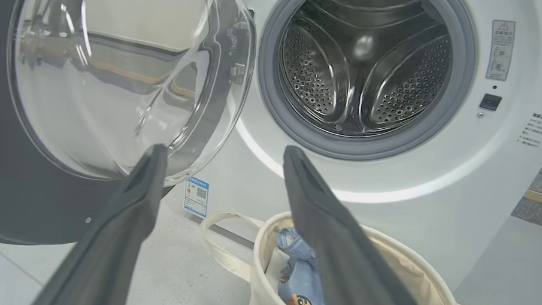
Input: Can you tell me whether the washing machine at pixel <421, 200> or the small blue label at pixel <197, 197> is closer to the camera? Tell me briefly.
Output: Should be the washing machine.
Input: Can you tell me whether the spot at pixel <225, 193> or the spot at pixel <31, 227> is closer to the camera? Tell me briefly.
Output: Should be the spot at pixel <31, 227>.
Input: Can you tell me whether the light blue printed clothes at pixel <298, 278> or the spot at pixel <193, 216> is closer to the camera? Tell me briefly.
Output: Should be the light blue printed clothes at pixel <298, 278>.
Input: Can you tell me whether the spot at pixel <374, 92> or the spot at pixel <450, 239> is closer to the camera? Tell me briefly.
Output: Should be the spot at pixel <450, 239>.
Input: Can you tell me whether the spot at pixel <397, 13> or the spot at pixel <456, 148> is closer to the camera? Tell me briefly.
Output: Should be the spot at pixel <456, 148>.
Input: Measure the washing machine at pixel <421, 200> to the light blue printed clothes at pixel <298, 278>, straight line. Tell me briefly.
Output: Around 269 millimeters, point to point.
